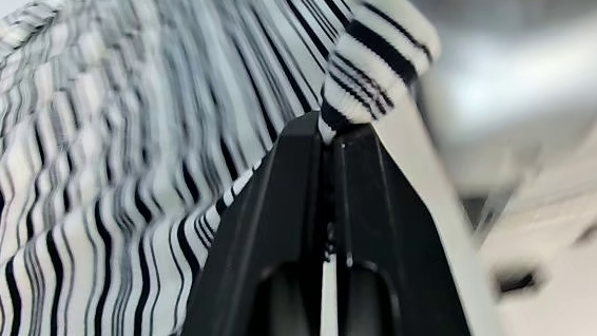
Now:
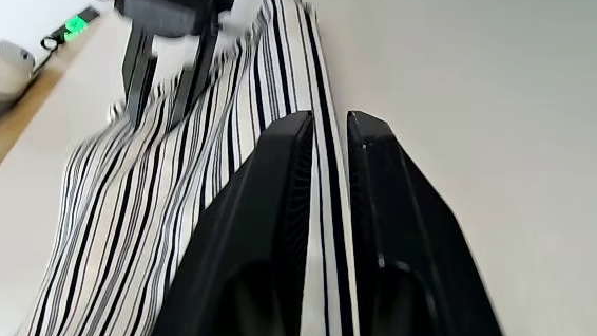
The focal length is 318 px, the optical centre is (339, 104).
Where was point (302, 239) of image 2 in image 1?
on the gripper
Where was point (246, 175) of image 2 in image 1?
on the gripper
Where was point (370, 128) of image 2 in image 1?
on the gripper
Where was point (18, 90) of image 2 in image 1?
out of view
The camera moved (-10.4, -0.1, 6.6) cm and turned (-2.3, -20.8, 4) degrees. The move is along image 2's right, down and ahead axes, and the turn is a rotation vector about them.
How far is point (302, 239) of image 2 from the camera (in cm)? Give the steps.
Same point in image 1: it moves with the camera, so can't triangulate
Estimated depth ≈ 6.8 cm
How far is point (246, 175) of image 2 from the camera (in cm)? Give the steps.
Same point in image 1: it moves with the camera, so can't triangulate
Estimated depth ≈ 6.4 cm
